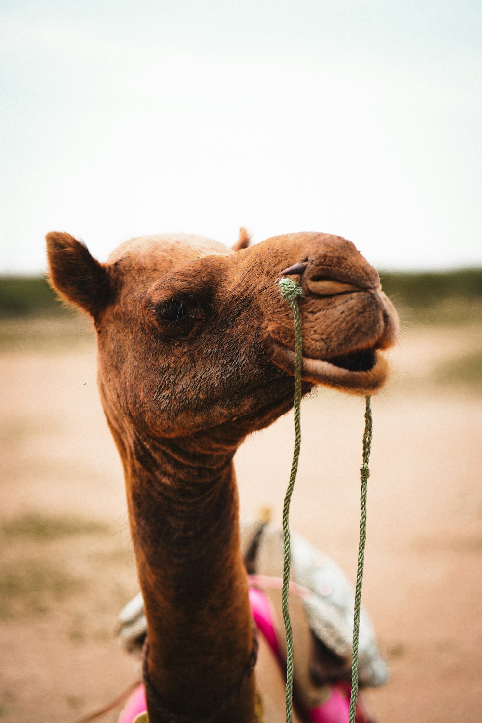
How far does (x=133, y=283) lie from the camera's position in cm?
168

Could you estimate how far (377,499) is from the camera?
26.7 ft

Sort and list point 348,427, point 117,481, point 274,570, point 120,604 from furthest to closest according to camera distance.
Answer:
1. point 348,427
2. point 117,481
3. point 120,604
4. point 274,570

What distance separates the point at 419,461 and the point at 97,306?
28.3 feet

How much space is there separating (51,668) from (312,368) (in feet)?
16.0

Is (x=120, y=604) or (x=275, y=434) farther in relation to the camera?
(x=275, y=434)

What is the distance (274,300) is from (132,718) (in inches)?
65.3

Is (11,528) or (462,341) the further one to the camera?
(462,341)

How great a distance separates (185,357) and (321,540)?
605cm

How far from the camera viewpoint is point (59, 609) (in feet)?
18.8

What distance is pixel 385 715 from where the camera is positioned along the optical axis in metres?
4.35

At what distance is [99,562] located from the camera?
659cm

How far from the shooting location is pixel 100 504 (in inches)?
324

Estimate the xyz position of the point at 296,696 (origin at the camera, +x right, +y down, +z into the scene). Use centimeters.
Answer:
(22, 136, 234)

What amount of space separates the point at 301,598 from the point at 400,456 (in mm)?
7719

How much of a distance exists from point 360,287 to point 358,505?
7.07 metres

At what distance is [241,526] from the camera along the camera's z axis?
3.13 m

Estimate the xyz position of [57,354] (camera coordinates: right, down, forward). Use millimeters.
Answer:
(-6462, -229, 20312)

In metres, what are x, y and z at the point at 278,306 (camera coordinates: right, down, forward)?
(0.08, -0.12, 1.26)

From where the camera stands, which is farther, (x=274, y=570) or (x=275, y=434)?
(x=275, y=434)

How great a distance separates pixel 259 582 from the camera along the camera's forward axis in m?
2.59

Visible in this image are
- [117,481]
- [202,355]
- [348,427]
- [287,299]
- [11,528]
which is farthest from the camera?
[348,427]

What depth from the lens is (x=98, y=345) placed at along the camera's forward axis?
1.80 meters
